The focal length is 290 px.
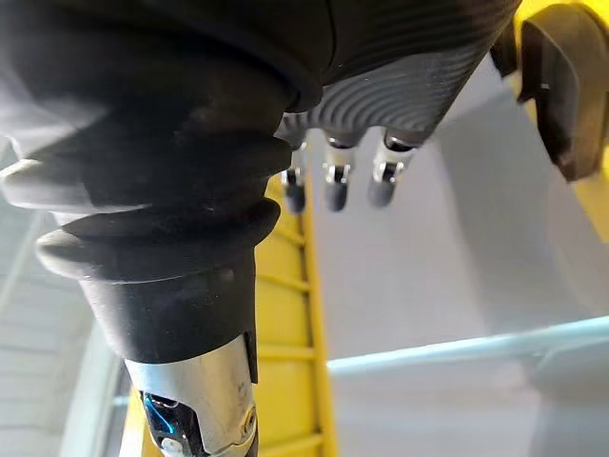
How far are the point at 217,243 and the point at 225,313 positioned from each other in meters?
0.023

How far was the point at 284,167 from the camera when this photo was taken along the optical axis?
7.2 centimetres

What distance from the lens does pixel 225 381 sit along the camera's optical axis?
8.2cm

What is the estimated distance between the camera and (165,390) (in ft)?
0.251

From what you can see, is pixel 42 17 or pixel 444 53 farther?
pixel 444 53

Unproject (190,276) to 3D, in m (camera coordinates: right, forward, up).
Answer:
(-0.025, 0.069, -0.008)

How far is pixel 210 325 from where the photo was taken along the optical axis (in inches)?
2.95

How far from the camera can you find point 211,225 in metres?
0.063

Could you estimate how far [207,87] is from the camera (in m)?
0.049

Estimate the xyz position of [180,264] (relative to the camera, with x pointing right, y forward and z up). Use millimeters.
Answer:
(-24, 61, -5)

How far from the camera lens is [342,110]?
90mm

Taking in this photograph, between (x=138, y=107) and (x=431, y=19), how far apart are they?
0.063 m

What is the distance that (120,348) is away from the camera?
0.072 m

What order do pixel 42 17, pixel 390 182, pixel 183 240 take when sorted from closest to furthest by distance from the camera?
pixel 42 17, pixel 183 240, pixel 390 182

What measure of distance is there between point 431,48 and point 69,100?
2.98 inches

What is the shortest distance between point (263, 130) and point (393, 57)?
38 mm

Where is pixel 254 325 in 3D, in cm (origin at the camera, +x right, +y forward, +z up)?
(-1.2, 8.9, -2.6)

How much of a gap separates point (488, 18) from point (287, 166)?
0.056m

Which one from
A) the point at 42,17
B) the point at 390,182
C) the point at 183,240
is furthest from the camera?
the point at 390,182

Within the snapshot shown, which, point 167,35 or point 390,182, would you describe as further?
point 390,182

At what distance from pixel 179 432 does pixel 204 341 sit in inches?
1.17

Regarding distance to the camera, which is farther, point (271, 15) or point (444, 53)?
point (444, 53)

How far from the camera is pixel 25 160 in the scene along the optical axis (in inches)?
2.03
